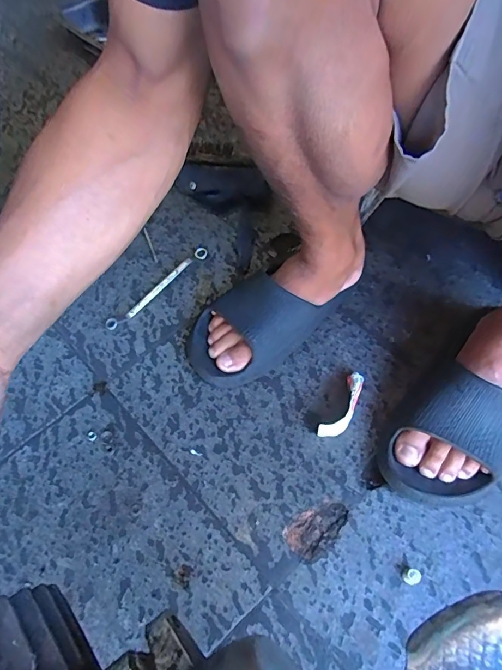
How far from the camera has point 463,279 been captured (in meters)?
0.609

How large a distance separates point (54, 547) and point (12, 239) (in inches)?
12.44

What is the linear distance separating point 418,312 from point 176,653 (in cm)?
51.3

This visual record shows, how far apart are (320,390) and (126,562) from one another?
0.944ft

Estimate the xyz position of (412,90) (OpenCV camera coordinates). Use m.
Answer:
(0.101, -0.153, 0.293)

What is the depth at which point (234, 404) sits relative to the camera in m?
0.503

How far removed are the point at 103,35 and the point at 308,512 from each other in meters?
1.036

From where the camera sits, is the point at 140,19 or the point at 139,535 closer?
the point at 140,19

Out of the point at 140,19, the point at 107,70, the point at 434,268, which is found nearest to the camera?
the point at 140,19

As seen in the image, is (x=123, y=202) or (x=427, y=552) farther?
(x=427, y=552)

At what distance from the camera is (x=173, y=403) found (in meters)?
0.501

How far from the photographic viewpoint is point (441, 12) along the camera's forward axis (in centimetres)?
24.3

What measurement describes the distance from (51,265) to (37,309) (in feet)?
0.105

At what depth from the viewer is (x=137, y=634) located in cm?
37.0

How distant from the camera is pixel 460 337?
56.4cm

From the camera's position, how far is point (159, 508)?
1.420 feet

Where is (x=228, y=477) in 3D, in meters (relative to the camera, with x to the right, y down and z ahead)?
(-0.026, 0.159, 0.454)

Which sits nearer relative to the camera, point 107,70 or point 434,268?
point 107,70

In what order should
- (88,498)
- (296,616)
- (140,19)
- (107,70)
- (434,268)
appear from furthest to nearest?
(434,268) > (88,498) > (296,616) > (107,70) > (140,19)

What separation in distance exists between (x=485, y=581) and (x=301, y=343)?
311mm

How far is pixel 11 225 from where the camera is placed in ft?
0.914

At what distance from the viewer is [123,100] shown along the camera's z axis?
0.311 metres

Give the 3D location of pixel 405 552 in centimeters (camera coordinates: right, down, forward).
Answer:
(15.3, 21.9, 42.2)
